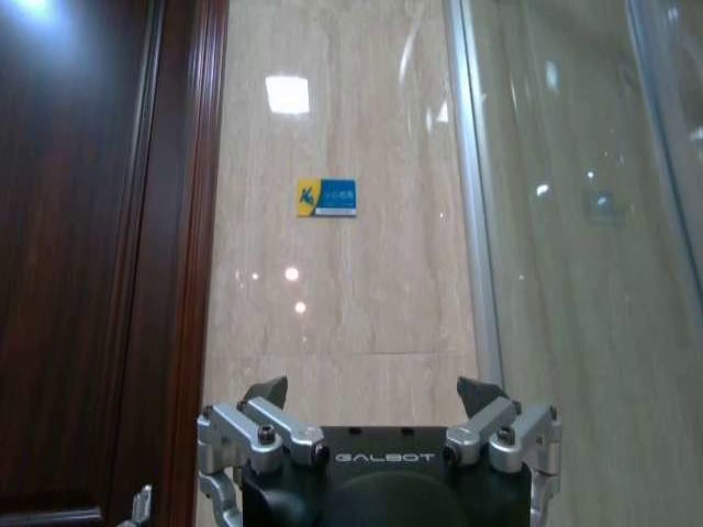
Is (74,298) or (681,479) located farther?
(74,298)

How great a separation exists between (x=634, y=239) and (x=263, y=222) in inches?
22.48

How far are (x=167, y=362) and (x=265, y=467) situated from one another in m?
0.613

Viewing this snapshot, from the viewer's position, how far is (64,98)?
0.820 meters

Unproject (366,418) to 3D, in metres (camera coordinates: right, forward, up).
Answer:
(0.020, 0.633, -0.199)

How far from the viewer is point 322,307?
66.5 cm

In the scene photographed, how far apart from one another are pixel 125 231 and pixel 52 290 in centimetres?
16.1

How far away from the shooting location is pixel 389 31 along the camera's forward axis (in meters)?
0.822

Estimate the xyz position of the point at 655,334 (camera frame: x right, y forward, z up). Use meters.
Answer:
(0.315, 0.374, -0.052)

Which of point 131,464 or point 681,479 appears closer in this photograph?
point 681,479

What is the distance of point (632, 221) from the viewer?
0.409 metres

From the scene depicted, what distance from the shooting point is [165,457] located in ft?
1.857

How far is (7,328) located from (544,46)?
108.0cm

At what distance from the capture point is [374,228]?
2.341ft

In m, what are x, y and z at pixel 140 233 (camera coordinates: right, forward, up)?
(-0.466, 0.770, 0.058)

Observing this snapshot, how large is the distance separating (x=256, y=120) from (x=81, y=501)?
0.629 meters

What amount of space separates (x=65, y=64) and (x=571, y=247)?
1098mm

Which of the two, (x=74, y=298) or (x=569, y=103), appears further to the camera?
(x=74, y=298)

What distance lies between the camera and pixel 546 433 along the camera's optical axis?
14.6 cm

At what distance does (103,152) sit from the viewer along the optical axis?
80.2 centimetres

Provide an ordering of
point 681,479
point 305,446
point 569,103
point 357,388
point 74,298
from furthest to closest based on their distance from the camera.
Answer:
1. point 74,298
2. point 357,388
3. point 569,103
4. point 681,479
5. point 305,446

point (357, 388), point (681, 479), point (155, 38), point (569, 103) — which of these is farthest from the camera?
point (155, 38)

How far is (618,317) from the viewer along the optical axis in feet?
1.373
